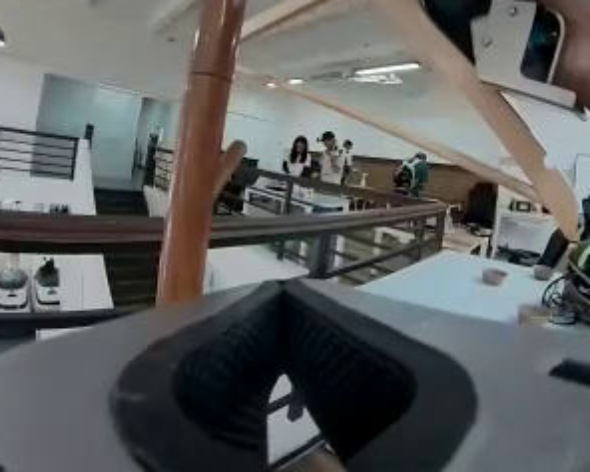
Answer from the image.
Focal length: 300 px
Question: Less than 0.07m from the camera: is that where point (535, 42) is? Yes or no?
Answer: no

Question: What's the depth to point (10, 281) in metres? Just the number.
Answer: 4.04

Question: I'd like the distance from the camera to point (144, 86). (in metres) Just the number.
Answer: 5.17

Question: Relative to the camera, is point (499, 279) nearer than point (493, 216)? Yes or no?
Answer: yes

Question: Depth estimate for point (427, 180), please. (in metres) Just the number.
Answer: 5.46

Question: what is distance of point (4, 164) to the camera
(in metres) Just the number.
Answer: 4.09

